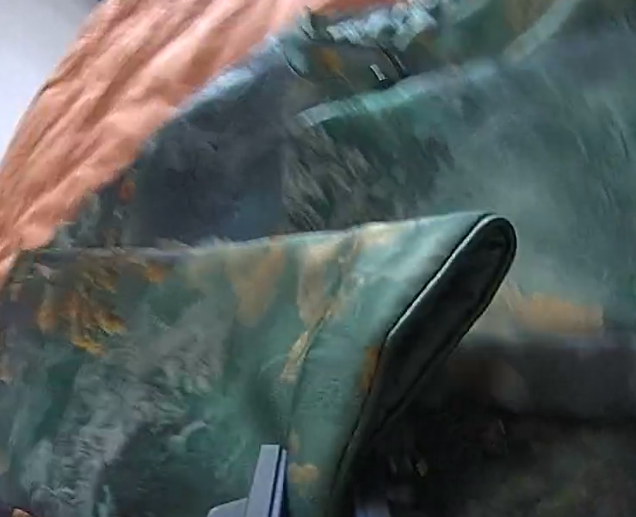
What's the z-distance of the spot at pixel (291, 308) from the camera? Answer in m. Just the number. 0.137
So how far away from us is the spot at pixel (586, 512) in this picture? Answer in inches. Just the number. 4.7
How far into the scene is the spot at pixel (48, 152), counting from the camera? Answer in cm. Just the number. 59.2
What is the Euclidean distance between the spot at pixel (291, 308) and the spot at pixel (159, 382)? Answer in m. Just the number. 0.062
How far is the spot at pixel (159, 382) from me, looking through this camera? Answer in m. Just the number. 0.167
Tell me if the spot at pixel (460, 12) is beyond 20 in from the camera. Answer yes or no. No
